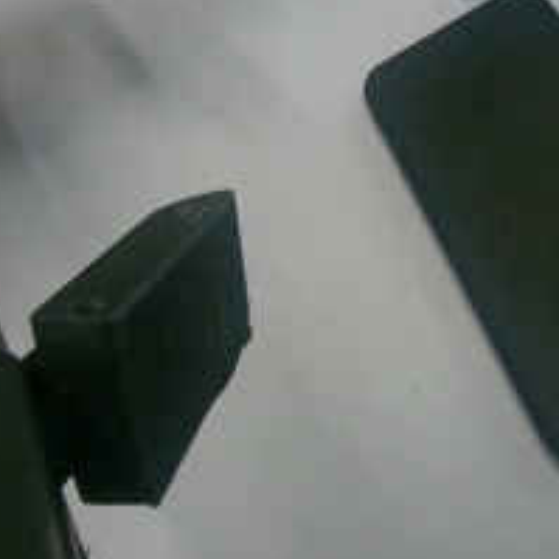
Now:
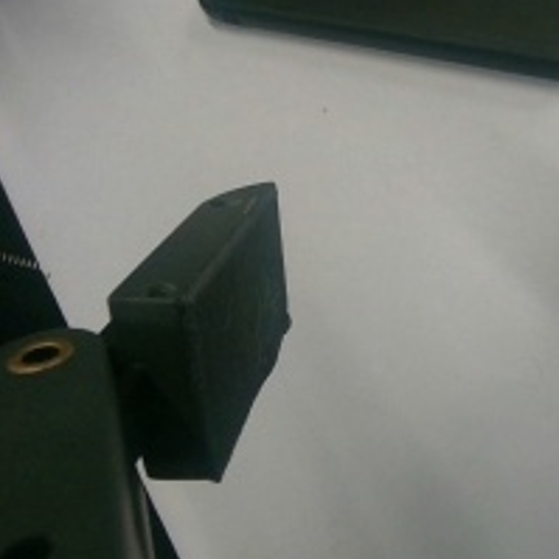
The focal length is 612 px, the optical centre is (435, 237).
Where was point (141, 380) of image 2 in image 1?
on the gripper
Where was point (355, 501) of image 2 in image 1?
out of view
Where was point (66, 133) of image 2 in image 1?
hidden
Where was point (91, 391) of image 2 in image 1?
on the gripper
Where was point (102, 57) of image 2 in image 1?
hidden
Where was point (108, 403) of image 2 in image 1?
on the gripper
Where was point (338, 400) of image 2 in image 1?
out of view
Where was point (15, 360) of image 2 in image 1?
on the gripper
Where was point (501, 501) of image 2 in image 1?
out of view
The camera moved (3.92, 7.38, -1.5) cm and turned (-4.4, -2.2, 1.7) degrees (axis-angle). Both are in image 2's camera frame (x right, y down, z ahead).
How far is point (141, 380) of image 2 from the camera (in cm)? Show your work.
Match in image 1: it moves with the camera, so can't triangulate
Depth by eye ≈ 7.1 cm
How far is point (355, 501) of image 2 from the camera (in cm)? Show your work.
Match in image 1: out of view, so can't triangulate
Depth by eye ≈ 14.9 cm
